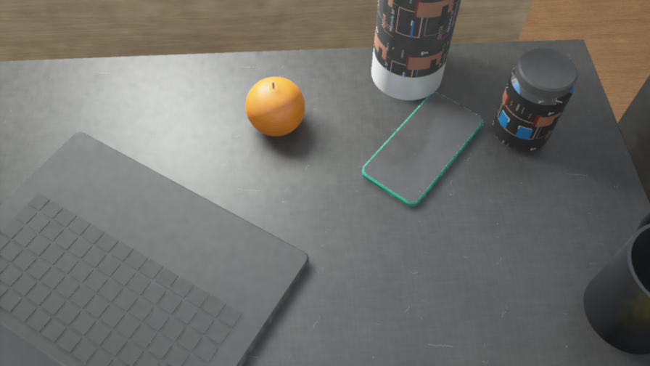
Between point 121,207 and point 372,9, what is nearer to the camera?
point 121,207

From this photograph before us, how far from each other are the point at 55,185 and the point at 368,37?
582 mm

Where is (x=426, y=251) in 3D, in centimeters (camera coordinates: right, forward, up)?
(10.4, 61.7, -7.1)

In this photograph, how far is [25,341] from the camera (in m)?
0.54

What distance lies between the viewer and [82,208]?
63.0 cm

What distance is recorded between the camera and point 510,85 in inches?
24.91

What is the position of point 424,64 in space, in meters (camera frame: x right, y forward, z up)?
(0.113, 0.677, 0.134)

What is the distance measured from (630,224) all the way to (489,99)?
0.695 feet

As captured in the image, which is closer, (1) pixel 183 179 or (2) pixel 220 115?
(1) pixel 183 179

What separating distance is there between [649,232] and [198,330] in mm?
417

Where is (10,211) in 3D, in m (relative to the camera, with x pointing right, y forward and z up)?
(-0.329, 0.627, -0.030)

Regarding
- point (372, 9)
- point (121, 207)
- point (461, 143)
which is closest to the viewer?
point (121, 207)

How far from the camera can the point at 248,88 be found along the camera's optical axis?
736 millimetres

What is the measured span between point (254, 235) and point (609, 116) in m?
0.44

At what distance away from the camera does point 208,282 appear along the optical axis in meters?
0.58

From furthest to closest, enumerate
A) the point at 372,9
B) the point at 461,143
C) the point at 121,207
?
1. the point at 372,9
2. the point at 461,143
3. the point at 121,207

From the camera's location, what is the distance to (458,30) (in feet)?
3.35

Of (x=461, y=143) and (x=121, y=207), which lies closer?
(x=121, y=207)

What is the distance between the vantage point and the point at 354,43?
103.3 centimetres

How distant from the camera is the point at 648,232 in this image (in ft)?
1.74

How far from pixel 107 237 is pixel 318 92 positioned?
29.7 centimetres

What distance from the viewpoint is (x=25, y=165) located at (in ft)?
2.21

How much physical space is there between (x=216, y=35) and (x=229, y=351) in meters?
0.61
